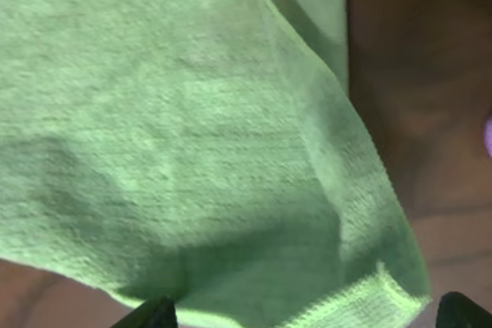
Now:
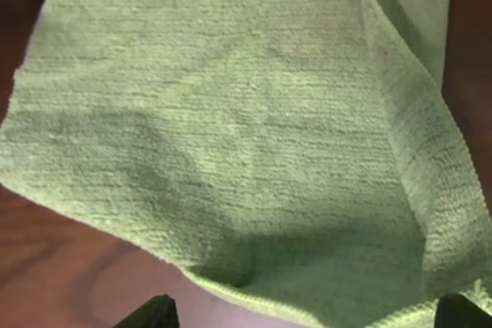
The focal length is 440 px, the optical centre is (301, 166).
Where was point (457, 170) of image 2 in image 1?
[361, 159]
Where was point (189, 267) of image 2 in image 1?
[117, 290]
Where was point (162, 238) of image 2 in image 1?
[85, 263]
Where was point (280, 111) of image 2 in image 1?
[196, 121]
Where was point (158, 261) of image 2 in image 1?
[86, 287]
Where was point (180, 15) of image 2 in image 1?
[83, 35]
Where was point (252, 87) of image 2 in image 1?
[165, 99]
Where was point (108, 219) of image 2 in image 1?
[26, 251]
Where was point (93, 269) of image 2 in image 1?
[23, 305]
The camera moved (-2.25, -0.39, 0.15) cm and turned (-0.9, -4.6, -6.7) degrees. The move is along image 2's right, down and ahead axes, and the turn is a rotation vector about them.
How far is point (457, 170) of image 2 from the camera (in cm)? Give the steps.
Match in image 1: (361, 159)
Lens distortion: small
With the camera's turn undone = (361, 159) rotated by (0.9, 4.6, 6.7) degrees = (398, 161)
Disparity in x = 398 - 457 = -59 px
Pixels from centre = 398 - 301 = 97 px
Depth = (focal length * move right - pixels from centre * move ahead) / disparity = (440 * (-2.25) - 97 * 0.15) / (-59) = (-990 - 14.55) / (-59) = -1004.55 / (-59) = 17.0 cm
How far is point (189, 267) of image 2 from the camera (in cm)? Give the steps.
Match in image 1: (117, 290)
Lens distortion: small
With the camera's turn undone = (117, 290) rotated by (0.9, 4.6, 6.7) degrees = (146, 259)
Disparity in x = 146 - 189 = -43 px
Pixels from centre = 146 - 301 = -155 px
Depth = (focal length * move right - pixels from centre * move ahead) / disparity = (440 * (-2.25) - (-155) * 0.15) / (-43) = (-990 - (-23.25)) / (-43) = -966.75 / (-43) = 22.5 cm
